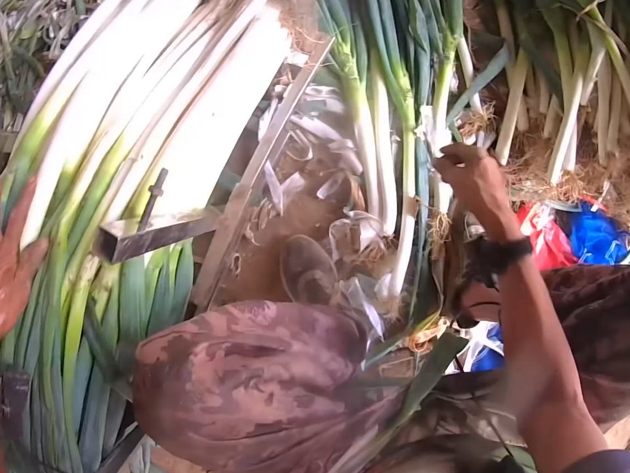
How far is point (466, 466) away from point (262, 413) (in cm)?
26.1

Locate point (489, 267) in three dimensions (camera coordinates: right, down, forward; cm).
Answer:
(21.6, 3.7, 38.3)

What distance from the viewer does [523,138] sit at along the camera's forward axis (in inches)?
23.46

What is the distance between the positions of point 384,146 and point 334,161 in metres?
0.101

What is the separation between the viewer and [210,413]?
0.218 m

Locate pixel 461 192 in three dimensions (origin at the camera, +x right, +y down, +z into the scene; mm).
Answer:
(179, -56, 389)

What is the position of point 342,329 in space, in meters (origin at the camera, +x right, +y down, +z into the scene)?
(0.039, 0.133, 0.473)

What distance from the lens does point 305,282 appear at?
629 millimetres

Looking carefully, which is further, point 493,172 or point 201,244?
point 201,244

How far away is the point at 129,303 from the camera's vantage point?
0.305 meters

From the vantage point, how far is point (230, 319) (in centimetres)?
30.8

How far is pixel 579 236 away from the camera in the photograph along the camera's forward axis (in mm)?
602

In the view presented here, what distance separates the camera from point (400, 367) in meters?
0.702

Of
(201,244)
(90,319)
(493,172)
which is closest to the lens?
(90,319)

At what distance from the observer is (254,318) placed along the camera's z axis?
33.9cm

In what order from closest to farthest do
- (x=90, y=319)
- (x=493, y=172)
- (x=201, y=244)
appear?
(x=90, y=319) → (x=493, y=172) → (x=201, y=244)

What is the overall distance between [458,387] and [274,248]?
0.443 meters

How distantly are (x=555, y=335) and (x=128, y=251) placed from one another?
0.417 metres

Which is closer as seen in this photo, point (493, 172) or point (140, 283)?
point (140, 283)

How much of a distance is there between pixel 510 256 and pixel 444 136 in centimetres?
35.7

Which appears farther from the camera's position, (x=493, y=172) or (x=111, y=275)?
(x=493, y=172)

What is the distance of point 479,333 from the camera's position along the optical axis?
0.667 meters

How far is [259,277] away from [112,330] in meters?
0.414
